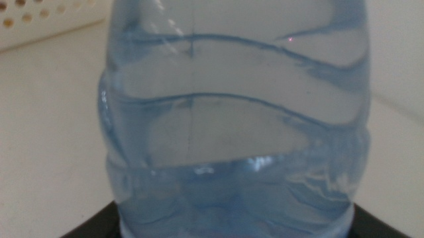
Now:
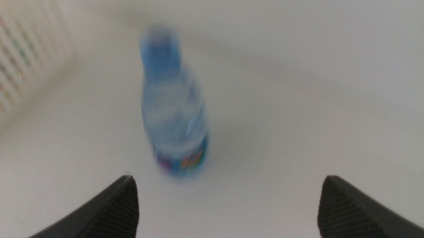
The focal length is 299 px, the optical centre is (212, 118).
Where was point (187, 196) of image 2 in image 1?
out of view
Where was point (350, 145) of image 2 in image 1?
out of view
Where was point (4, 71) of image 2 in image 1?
out of view
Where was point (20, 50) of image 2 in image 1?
out of view
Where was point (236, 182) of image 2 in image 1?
out of view
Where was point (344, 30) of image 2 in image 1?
out of view
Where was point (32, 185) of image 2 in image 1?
out of view
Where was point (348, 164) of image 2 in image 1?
out of view
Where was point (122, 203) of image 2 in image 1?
on the gripper
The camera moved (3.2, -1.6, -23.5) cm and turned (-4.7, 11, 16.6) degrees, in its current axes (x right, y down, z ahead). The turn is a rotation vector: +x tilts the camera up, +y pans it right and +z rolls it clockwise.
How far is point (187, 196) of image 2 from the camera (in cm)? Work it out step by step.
In image 1: out of view, so can't triangulate
Depth by eye ~ 38.0 cm
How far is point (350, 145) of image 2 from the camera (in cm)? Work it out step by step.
In image 1: out of view, so can't triangulate
Depth by eye ~ 42.9 cm
